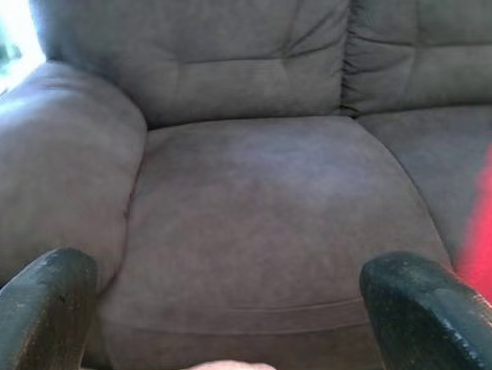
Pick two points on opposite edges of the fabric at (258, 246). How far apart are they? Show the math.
Real span ≈ 43.4 cm
Opposite edges: (126, 251), (438, 240)
Apparent span = √((438 − 126)² + (251 − 240)²) = 312 px
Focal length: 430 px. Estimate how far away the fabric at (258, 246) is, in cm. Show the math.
Distance from the camera = focal length × real span / apparent span = 430 × 43.4 / 312 = 59.8 cm
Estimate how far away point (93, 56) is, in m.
0.860
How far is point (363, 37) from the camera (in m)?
0.871
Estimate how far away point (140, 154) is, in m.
0.783
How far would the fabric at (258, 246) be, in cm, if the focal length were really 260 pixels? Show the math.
Distance from the camera = focal length × real span / apparent span = 260 × 43.4 / 312 = 36.2 cm
